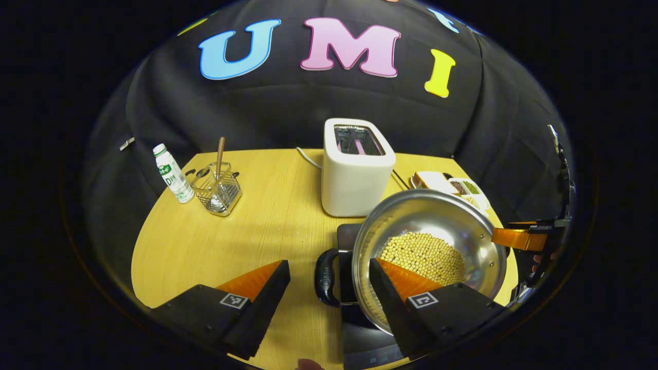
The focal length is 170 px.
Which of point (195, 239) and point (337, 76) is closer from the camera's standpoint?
point (195, 239)

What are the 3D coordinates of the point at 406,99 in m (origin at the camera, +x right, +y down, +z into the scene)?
(0.317, -0.403, 0.518)

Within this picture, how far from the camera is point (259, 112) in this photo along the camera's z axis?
0.516 metres

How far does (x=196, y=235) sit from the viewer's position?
0.273 metres

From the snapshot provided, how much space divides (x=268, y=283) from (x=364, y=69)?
68.0 centimetres

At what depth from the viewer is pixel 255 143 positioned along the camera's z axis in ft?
1.980

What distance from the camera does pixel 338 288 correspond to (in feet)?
0.691

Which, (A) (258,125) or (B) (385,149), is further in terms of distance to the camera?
(A) (258,125)

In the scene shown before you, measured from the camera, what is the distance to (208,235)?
0.917 feet

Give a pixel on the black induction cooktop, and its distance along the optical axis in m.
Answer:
[348, 235], 0.262 m

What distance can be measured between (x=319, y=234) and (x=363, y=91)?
57.0 centimetres

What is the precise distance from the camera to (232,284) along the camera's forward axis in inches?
3.33

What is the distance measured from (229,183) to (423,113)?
77.6 centimetres

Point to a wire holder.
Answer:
[219,190]

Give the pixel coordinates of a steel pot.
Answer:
(426, 210)

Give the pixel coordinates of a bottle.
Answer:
(172, 174)

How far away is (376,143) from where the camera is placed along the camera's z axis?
0.304m

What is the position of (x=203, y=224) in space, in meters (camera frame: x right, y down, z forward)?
(-0.296, 0.098, 0.300)

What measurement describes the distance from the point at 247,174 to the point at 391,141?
0.595 meters

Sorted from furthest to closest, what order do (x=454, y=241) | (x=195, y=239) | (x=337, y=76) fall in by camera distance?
(x=337, y=76)
(x=195, y=239)
(x=454, y=241)

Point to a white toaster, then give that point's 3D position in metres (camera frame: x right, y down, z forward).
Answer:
(354,169), at (0.043, -0.033, 0.259)

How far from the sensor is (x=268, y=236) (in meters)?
0.301
